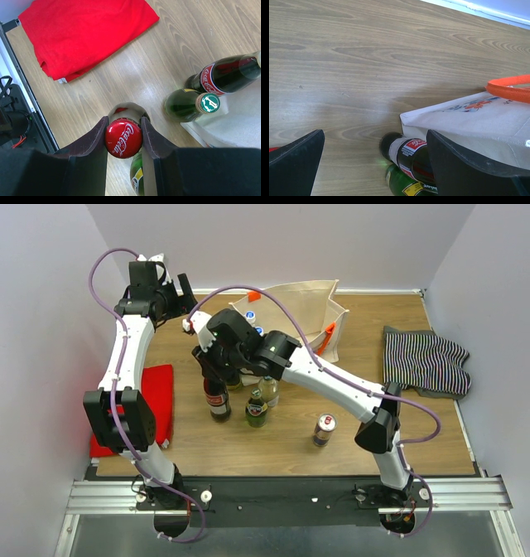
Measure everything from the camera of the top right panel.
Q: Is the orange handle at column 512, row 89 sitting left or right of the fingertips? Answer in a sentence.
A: Pretty sure it's right.
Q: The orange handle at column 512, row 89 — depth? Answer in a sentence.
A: I'd say 9.4in.
